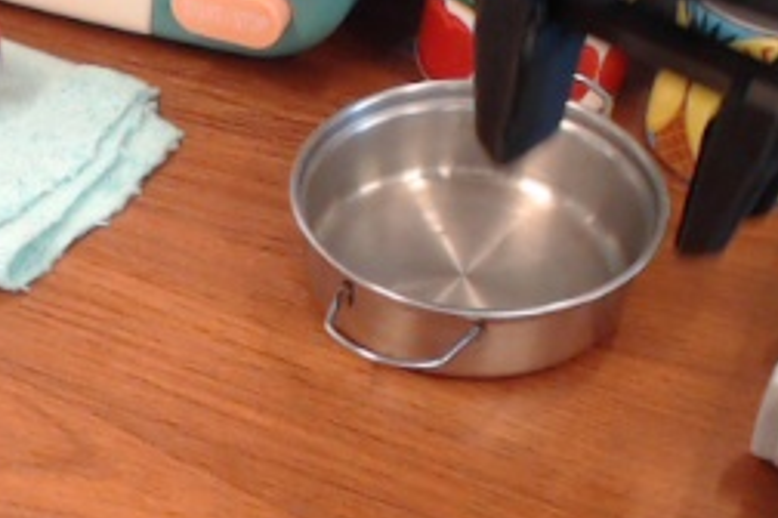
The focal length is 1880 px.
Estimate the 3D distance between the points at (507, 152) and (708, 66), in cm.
5.9
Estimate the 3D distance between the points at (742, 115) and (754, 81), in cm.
1.1
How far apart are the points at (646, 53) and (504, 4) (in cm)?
3.4
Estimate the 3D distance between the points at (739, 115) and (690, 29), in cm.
2.9
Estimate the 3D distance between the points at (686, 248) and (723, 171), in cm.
2.5
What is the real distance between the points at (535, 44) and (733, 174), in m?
0.057
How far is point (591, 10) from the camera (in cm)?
42.6
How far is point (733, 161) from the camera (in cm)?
40.9
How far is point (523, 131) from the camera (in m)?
0.458
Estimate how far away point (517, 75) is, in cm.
44.0
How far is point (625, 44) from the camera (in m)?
0.425
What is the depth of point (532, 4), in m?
0.425
